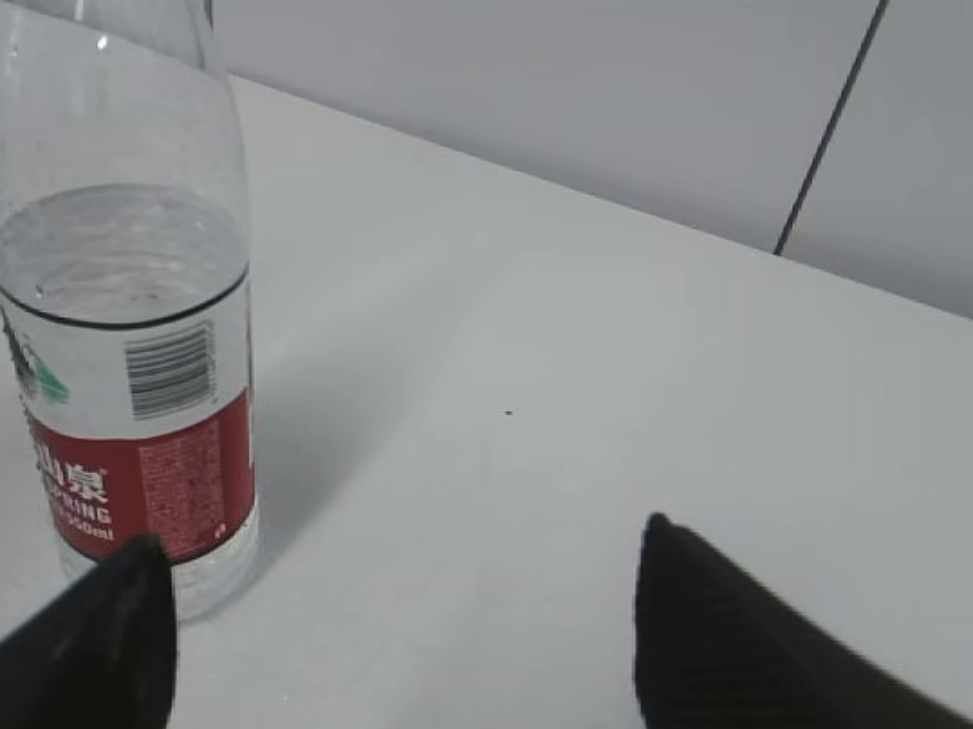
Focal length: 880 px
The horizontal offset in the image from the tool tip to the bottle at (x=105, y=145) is 6.1 centimeters left.
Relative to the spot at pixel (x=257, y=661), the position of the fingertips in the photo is higher.
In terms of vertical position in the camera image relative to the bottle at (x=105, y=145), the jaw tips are further down.
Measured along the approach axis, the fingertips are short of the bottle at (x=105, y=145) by 9.5 centimeters.
